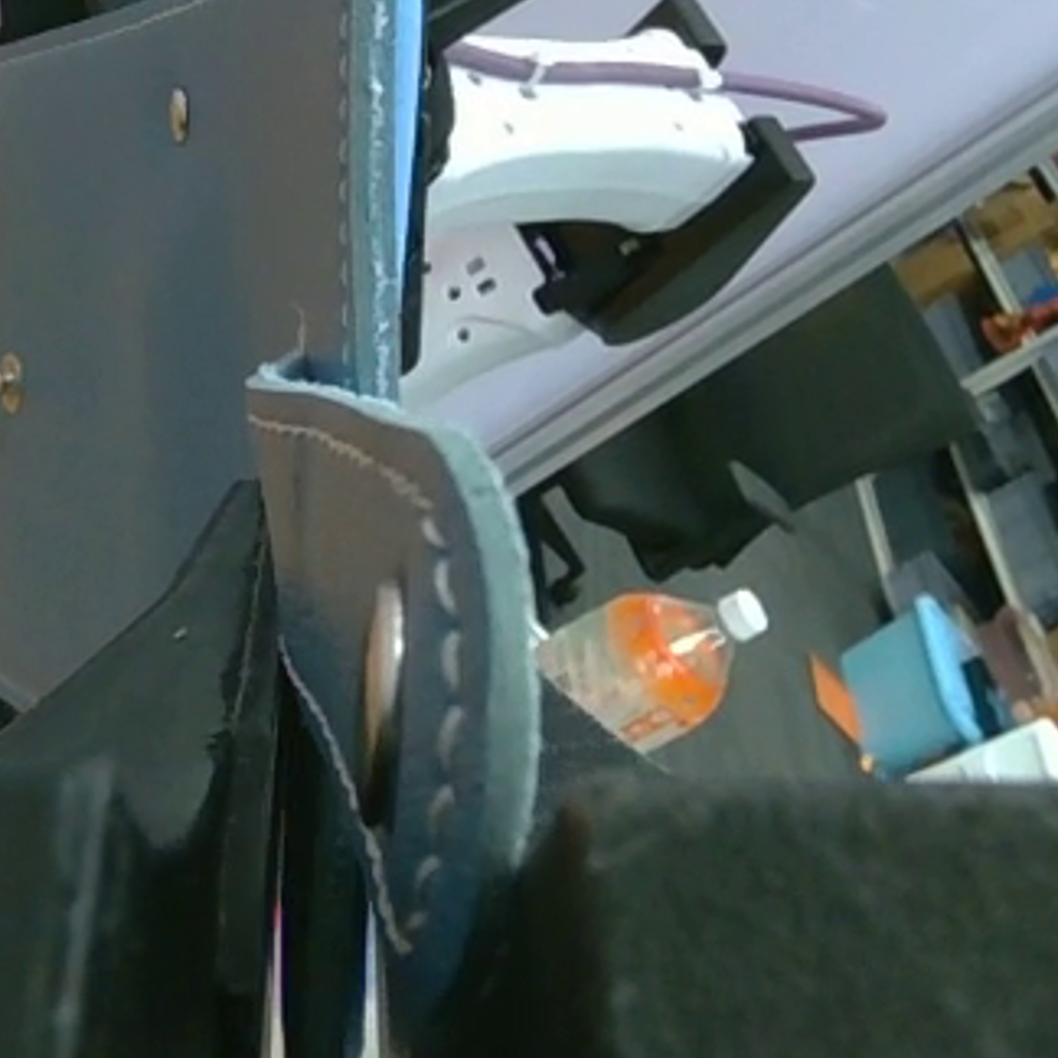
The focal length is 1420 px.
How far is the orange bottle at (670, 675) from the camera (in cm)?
93.3
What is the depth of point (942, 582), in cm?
485.9
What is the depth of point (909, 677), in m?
4.155
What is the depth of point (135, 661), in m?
0.092
